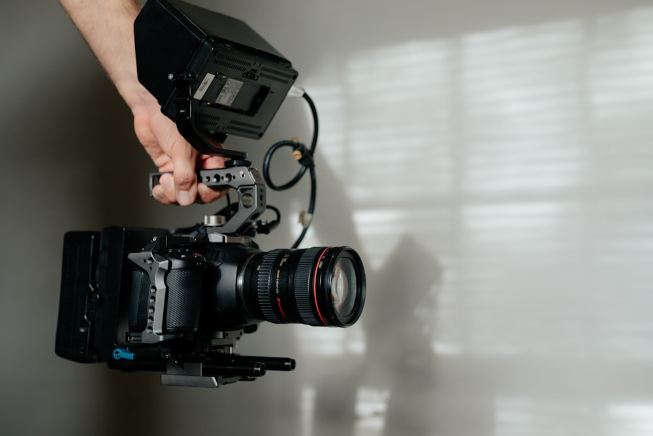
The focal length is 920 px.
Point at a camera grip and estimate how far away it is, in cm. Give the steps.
Position in the image: (183, 301)
Edge pixels: (179, 333), (187, 268)
Size in pixels = √((187 − 179)² + (333 − 268)²) = 65 px
Actual size ≈ 6.7 cm
Depth = focal length × actual size / size in pixels = 920 × 6.7 / 65 = 94.8 cm
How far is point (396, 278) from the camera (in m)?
1.34
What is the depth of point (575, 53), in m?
1.23
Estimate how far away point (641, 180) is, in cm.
117.8
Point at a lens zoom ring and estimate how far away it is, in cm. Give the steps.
Position in the image: (306, 285)
Edge pixels: (305, 323), (308, 248)
Size in pixels = √((308 − 305)² + (323 − 248)²) = 75 px
Actual size ≈ 7.8 cm
Depth = focal length × actual size / size in pixels = 920 × 7.8 / 75 = 95.7 cm
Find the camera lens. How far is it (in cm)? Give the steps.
Position in the image: (305, 285)
Edge pixels: (241, 285), (364, 287)
Size in pixels = √((364 − 241)² + (287 − 285)²) = 123 px
Actual size ≈ 13.1 cm
Depth = focal length × actual size / size in pixels = 920 × 13.1 / 123 = 98.0 cm
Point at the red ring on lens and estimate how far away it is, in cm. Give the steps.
Position in the image: (316, 285)
Edge pixels: (322, 323), (324, 248)
Size in pixels = √((324 − 322)² + (323 − 248)²) = 75 px
Actual size ≈ 7.7 cm
Depth = focal length × actual size / size in pixels = 920 × 7.7 / 75 = 94.5 cm
